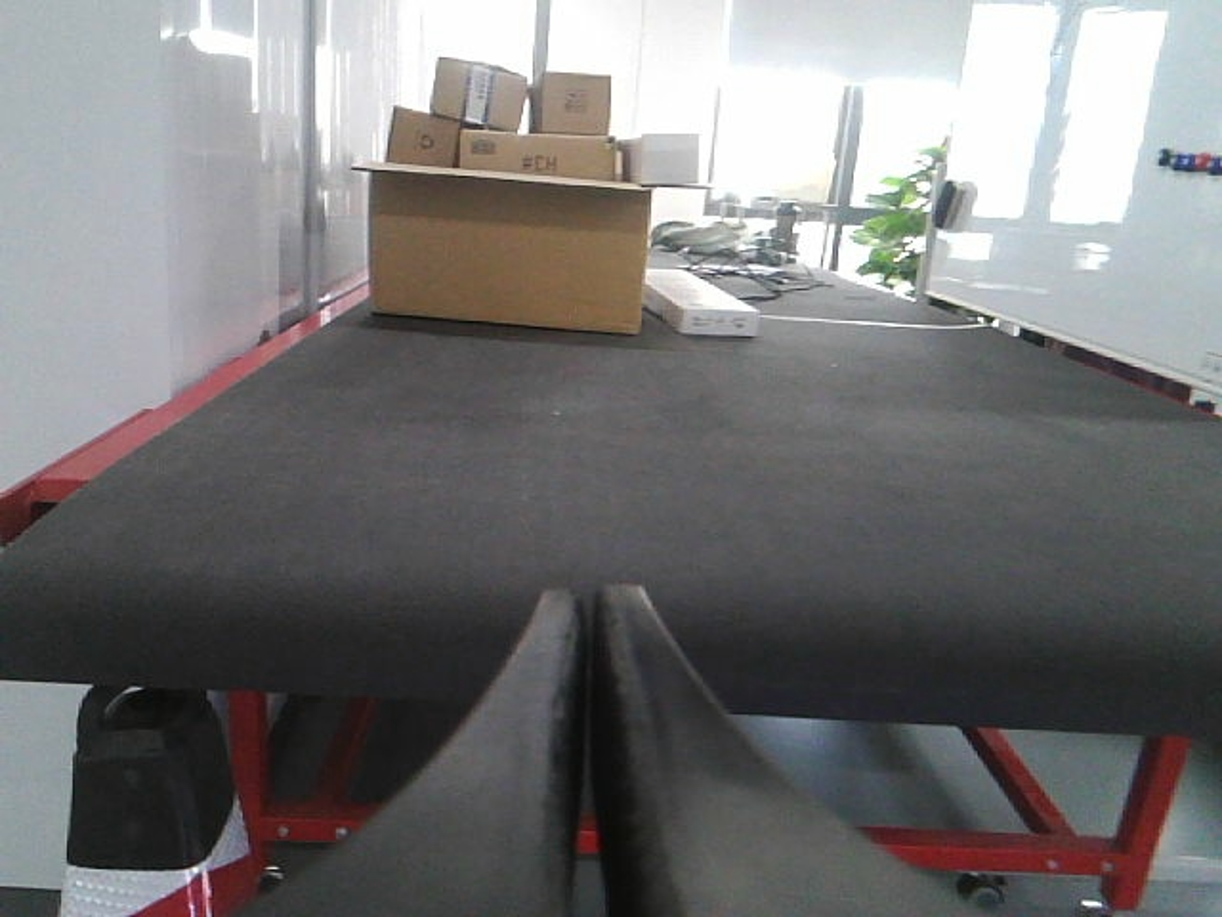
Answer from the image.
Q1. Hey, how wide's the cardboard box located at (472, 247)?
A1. The cardboard box located at (472, 247): about 0.237 meters.

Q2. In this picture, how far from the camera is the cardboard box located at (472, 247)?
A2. Looks like 1.503 meters.

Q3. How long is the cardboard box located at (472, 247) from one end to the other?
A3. close to 0.441 meters

